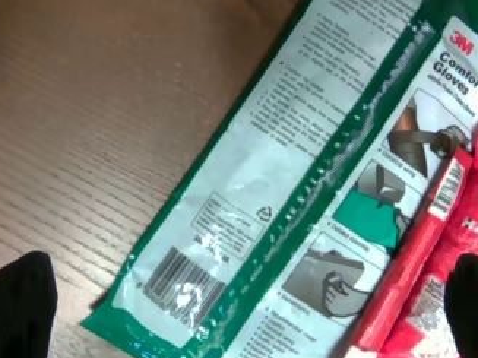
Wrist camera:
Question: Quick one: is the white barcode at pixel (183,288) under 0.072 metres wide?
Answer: yes

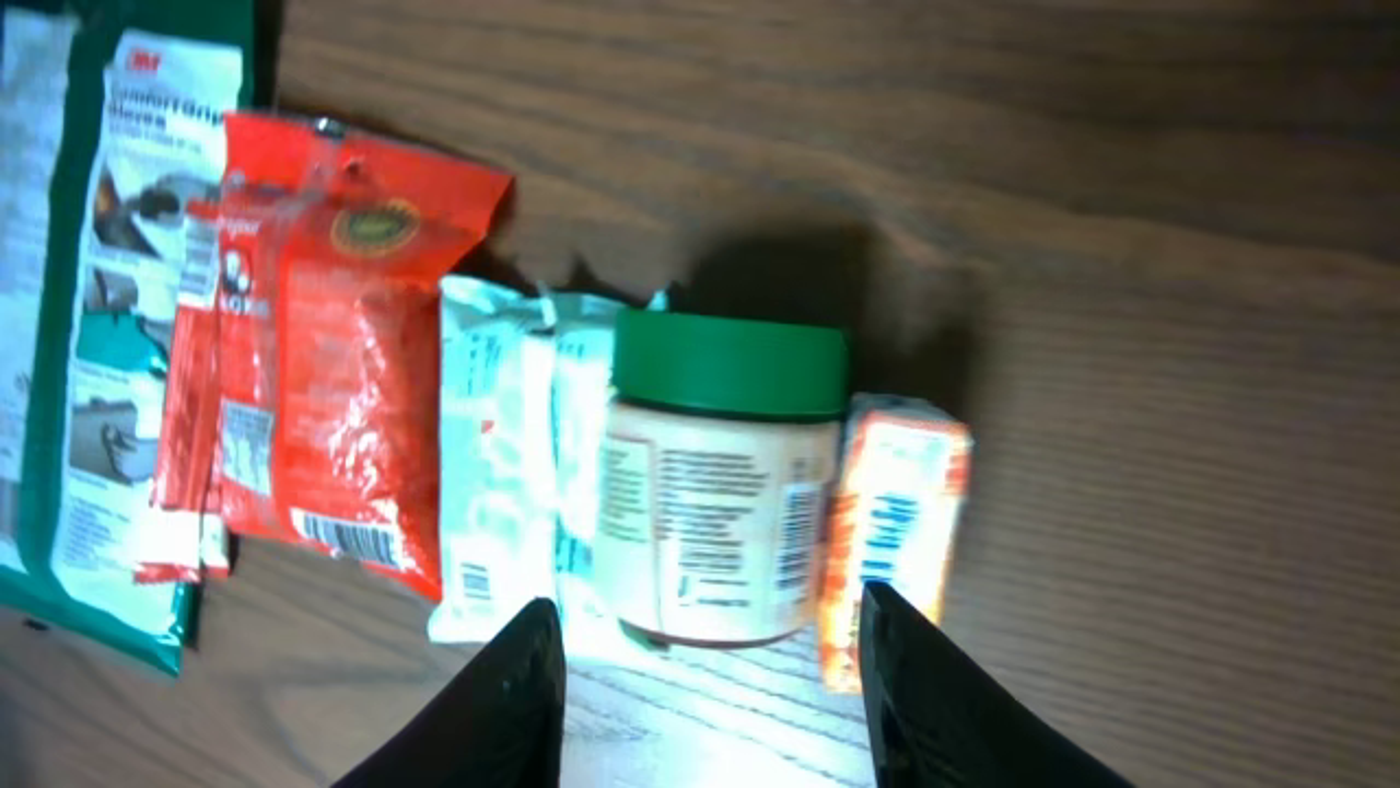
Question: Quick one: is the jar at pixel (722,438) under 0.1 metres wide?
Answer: yes

